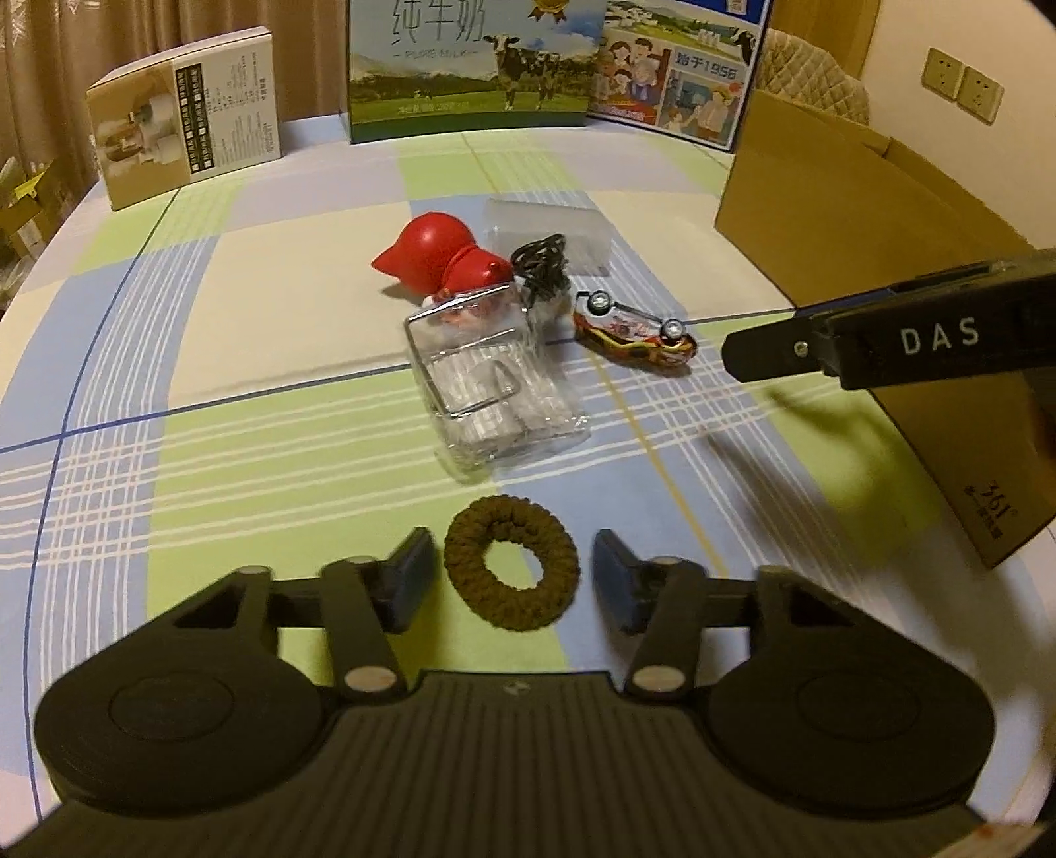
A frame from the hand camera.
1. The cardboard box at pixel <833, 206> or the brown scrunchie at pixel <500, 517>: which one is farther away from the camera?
That would be the cardboard box.
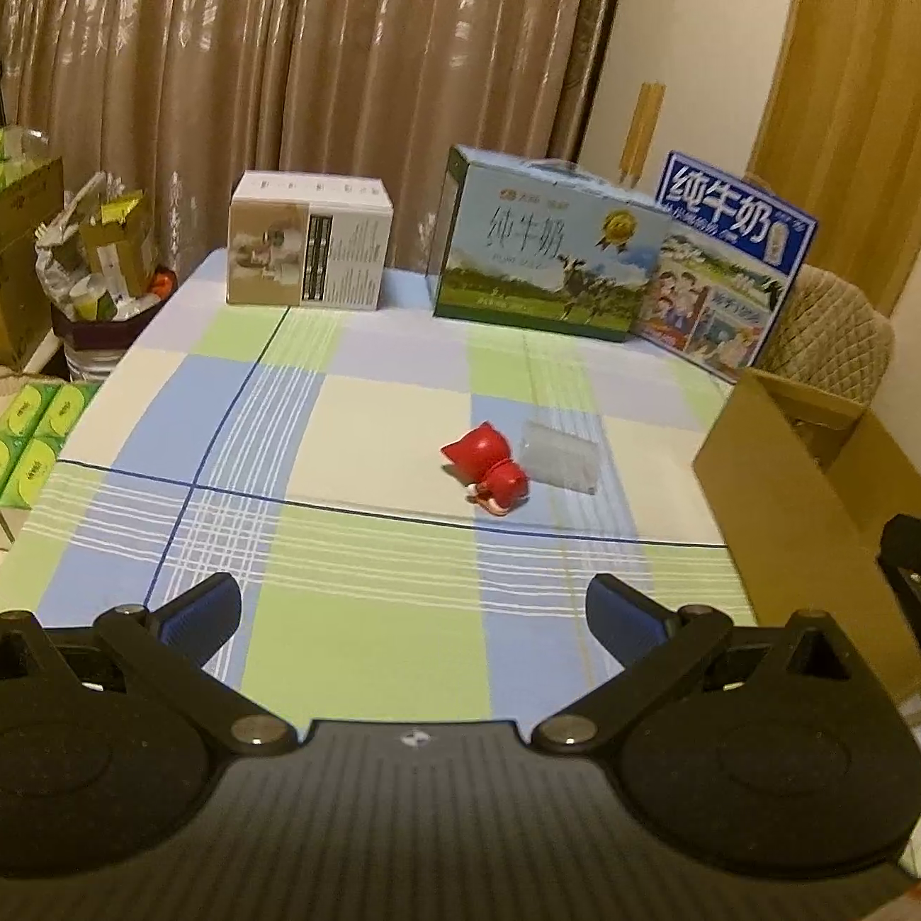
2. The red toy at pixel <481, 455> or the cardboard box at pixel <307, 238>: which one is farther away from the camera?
That would be the cardboard box.
